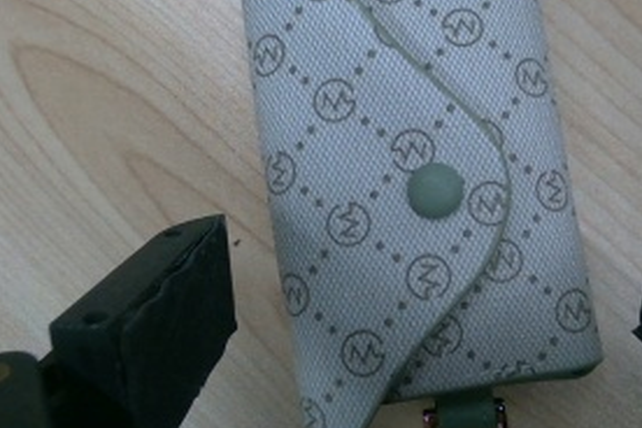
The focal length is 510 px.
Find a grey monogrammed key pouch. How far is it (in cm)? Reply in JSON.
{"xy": [438, 296], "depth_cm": 9.3}
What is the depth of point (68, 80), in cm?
12.3
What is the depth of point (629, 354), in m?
0.120
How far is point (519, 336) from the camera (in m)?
0.099
